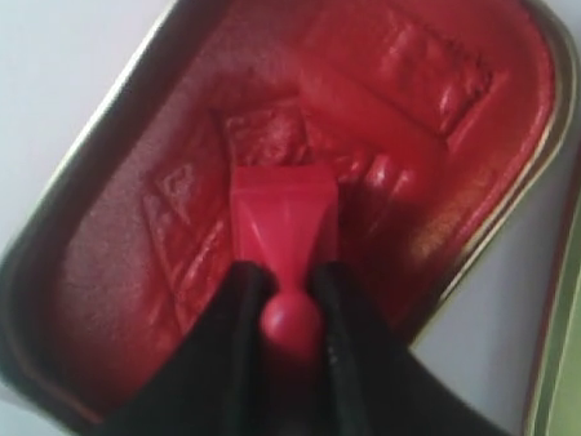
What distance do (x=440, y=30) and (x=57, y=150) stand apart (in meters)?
0.10

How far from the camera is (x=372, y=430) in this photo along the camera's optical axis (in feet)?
0.23

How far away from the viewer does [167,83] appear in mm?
144

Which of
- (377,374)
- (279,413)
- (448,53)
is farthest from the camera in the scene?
(448,53)

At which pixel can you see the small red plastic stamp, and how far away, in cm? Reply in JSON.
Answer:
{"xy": [283, 213], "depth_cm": 11.1}

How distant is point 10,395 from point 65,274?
46 millimetres

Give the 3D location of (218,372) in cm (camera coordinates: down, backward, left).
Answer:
(2.1, -9.0, 1.0)

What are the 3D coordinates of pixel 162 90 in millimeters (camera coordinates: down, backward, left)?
(-29, -144, 29)

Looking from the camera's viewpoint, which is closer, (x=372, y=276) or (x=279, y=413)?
(x=279, y=413)

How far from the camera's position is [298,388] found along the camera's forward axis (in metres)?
0.10

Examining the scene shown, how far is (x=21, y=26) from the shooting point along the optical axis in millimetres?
147

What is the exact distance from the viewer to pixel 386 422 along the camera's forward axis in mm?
71

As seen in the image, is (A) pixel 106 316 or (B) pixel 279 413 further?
(A) pixel 106 316

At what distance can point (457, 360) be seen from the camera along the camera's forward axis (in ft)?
0.56

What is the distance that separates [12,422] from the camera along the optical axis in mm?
177

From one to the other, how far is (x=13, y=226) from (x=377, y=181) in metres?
0.09

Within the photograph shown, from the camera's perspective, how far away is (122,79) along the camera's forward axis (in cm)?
14.7

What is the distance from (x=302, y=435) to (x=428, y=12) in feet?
0.30
